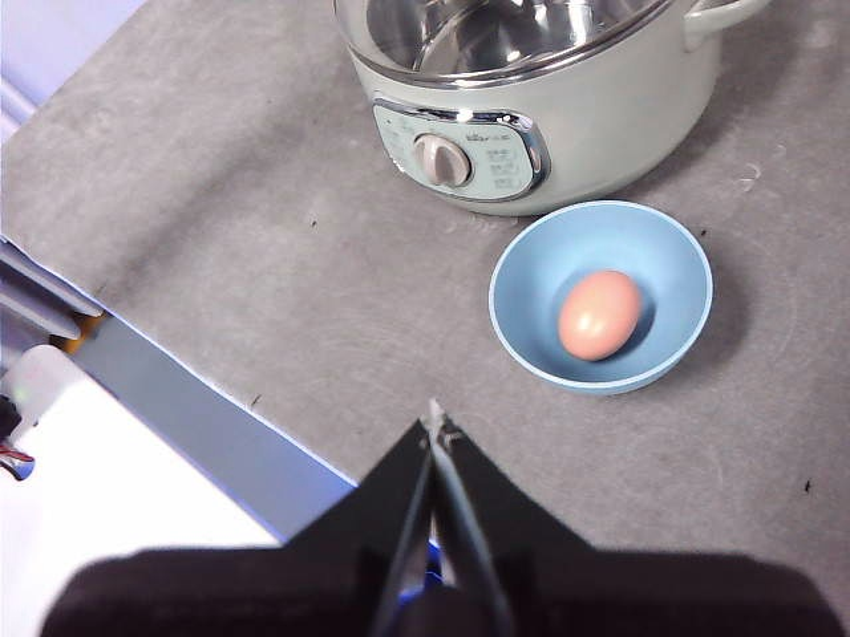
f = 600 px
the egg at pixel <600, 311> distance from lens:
34.4cm.
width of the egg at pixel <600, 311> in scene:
4.1cm.
